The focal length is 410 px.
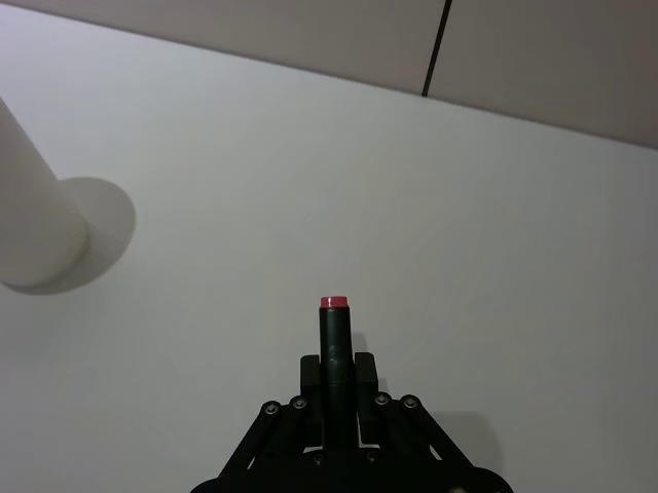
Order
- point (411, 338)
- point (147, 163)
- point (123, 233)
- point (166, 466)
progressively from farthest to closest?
point (147, 163) > point (123, 233) > point (411, 338) > point (166, 466)

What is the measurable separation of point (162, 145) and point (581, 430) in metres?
0.339

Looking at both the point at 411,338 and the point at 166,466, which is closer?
the point at 166,466

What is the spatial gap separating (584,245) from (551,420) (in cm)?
12.4

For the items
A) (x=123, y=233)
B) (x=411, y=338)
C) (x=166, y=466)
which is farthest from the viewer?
(x=123, y=233)

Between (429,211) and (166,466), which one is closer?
(166,466)

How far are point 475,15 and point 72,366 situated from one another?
34.4 cm

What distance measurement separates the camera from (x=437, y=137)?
0.324 metres

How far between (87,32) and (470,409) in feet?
1.481

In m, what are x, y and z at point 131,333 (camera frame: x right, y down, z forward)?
(-0.120, 0.053, 0.246)

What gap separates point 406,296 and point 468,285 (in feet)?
0.139

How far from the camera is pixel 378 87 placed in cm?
35.1

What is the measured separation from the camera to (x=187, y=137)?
0.320m

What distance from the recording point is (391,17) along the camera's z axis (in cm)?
29.8

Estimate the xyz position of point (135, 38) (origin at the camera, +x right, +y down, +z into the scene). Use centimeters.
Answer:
(-17.9, -19.5, 37.5)

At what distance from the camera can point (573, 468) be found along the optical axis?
216mm

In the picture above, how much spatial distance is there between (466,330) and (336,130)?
0.596 feet

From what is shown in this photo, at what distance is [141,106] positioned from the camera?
33.6 cm

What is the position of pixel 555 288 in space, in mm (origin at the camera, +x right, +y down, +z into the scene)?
(151, 27, 266)

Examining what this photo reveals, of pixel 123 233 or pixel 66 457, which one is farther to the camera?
pixel 123 233

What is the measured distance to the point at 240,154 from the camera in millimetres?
313

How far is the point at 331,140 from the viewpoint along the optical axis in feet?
1.055

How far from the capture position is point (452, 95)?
1.099 feet
